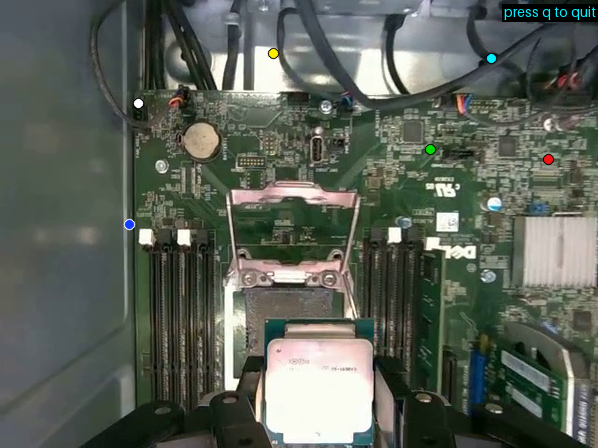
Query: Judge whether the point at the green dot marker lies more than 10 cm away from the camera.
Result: Yes
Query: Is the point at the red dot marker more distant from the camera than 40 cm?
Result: No
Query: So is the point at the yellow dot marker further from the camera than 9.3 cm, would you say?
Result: Yes
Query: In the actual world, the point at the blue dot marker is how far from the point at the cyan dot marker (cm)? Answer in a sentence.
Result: The distance separating the point at the blue dot marker and the point at the cyan dot marker is roughly 22.6 cm.
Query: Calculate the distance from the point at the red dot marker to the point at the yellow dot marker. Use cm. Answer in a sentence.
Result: The segment joining the point at the red dot marker and the point at the yellow dot marker has a length of 18.1 cm.
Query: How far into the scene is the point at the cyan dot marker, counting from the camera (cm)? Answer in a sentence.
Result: The point at the cyan dot marker sits 20.5 cm from the camera.
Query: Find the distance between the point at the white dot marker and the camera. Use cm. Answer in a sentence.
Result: Looking through the camera, the point at the white dot marker is about 20.7 cm away.
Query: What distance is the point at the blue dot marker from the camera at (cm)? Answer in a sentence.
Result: The picture puts the point at the blue dot marker at a depth of 21.3 cm.
